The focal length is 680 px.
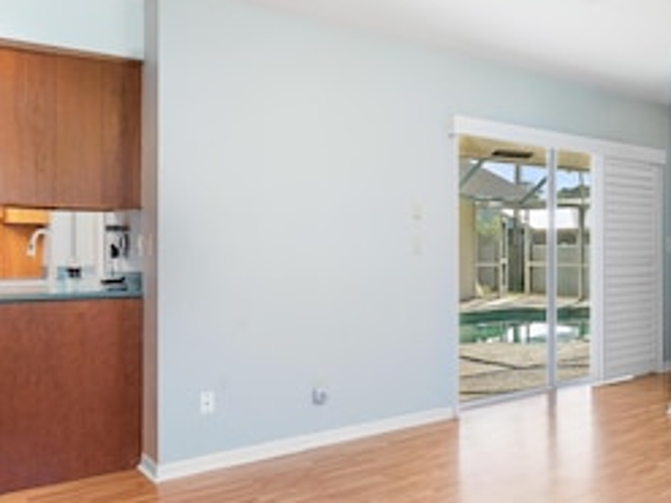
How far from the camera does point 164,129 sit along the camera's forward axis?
393cm

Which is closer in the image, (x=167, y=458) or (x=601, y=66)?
(x=167, y=458)

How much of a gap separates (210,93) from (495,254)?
4.15 metres

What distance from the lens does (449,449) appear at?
13.3ft

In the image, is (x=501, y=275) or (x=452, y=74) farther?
(x=501, y=275)

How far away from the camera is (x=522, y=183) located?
20.1 feet

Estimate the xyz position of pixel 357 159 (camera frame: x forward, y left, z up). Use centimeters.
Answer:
(445, -19, 59)

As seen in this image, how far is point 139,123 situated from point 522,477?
2.91 meters

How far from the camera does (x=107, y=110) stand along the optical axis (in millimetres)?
4256

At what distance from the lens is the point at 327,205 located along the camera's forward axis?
4365 millimetres

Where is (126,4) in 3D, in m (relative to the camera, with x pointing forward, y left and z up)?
(4.16, 1.06, 1.36)

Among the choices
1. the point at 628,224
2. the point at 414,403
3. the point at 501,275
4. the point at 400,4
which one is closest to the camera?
the point at 400,4

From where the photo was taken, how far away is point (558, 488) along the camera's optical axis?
10.6 ft

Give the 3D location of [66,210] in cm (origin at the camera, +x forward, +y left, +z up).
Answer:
(436, 142, 23)

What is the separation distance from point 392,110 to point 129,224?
1.73 meters

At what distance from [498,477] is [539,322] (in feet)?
11.3

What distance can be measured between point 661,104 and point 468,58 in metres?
2.40

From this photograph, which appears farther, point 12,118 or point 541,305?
point 541,305

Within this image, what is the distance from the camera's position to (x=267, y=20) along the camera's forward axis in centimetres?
416

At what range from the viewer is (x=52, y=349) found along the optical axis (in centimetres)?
401

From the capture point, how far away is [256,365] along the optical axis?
4.15 metres

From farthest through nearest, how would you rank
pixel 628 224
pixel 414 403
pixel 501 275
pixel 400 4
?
pixel 501 275
pixel 628 224
pixel 414 403
pixel 400 4

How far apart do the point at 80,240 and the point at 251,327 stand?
131cm
